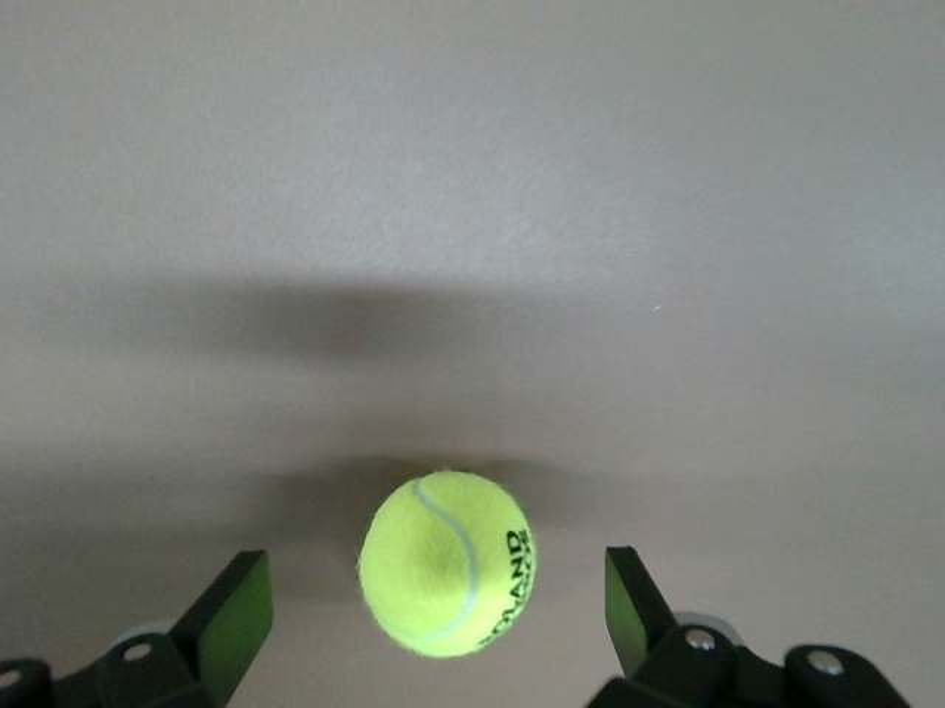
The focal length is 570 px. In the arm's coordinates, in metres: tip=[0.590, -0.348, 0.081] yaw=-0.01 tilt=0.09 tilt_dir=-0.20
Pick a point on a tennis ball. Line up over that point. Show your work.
Tennis ball: at (448, 553)
Going straight down, the gripper lands at: (433, 494)
Offset right in the picture ≈ 0.004 m
Offset up in the picture ≈ -0.016 m
Picture right, in the arm's axes = (cos(yaw), sin(yaw)) = (cos(-0.01), sin(-0.01)) = (1.000, -0.010)
Picture up, in the arm's axes = (-sin(yaw), cos(yaw)) = (0.010, 1.000)
Move = offset right × picture right + offset up × picture up = 0.004 × (1.000, -0.010) + (-0.016) × (0.010, 1.000) = (0.004, -0.016) m
Goal = tip + move = (0.590, -0.348) + (0.004, -0.016) = (0.594, -0.364) m
Length of the move = √(0.004² + (-0.016)²) = 0.016 m
Lined up before moving (within 0.02 m)? 0.016 < 0.02, so yes
